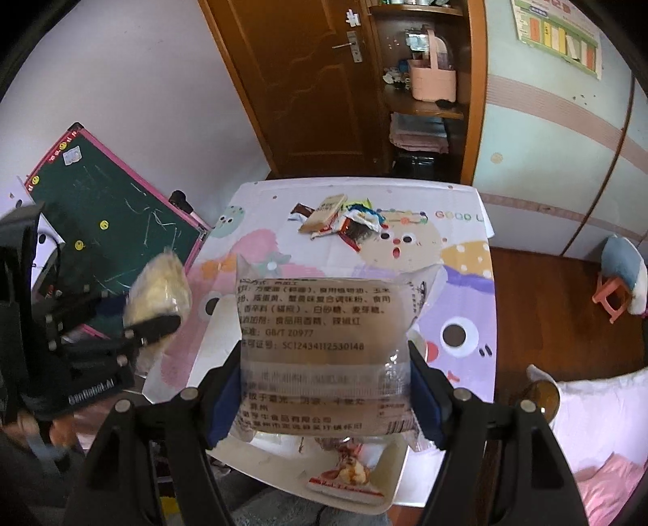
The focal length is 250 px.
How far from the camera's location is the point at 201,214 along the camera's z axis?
3.900ft

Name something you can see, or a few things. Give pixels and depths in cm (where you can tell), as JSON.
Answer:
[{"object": "pink basket", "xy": [431, 77]}, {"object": "small pink stool", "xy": [612, 295]}, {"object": "white tray", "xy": [389, 482], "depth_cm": 21.5}, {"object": "red-printed snack packet", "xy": [348, 476], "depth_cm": 21.8}]

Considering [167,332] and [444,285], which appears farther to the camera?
[444,285]

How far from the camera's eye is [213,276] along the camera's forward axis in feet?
1.72

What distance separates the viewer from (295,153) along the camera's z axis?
160.0 centimetres

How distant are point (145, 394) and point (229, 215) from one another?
506 millimetres

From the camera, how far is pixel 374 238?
0.48 meters

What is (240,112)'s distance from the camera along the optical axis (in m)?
1.29

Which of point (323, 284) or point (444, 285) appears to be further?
point (444, 285)

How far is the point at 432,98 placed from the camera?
0.71 m

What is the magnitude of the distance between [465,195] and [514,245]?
0.90 meters

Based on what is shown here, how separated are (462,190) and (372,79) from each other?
1.01 meters

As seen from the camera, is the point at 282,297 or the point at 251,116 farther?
the point at 251,116

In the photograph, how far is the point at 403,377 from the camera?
0.302ft

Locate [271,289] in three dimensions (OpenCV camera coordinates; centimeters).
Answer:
(-2.2, 0.4, 10.2)

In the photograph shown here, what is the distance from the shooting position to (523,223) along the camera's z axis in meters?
0.91

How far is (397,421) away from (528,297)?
132.9 cm

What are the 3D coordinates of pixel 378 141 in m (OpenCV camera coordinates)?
(0.338, -0.863, 1.355)
